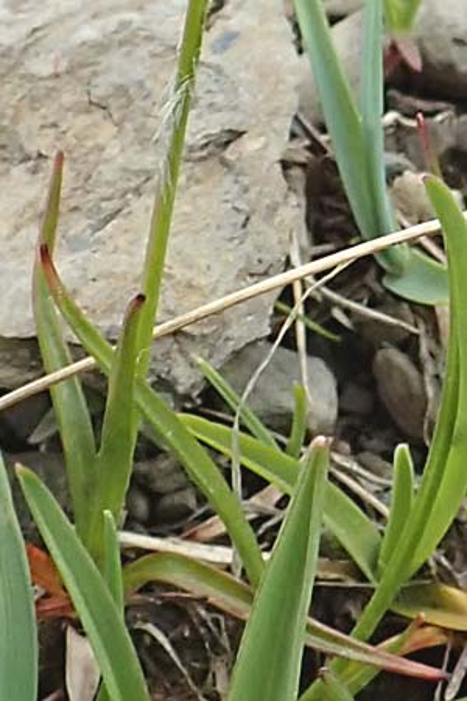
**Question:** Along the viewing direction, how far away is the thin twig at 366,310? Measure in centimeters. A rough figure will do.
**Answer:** approximately 27 centimeters

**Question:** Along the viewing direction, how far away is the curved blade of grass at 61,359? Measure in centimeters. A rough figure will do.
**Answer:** approximately 24 centimeters

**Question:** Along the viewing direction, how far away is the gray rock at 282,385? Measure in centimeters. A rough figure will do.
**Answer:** approximately 26 centimeters

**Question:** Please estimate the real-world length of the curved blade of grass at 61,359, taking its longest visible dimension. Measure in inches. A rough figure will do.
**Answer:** approximately 2 inches

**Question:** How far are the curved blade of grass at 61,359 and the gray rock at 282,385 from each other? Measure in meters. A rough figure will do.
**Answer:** approximately 0.04 meters

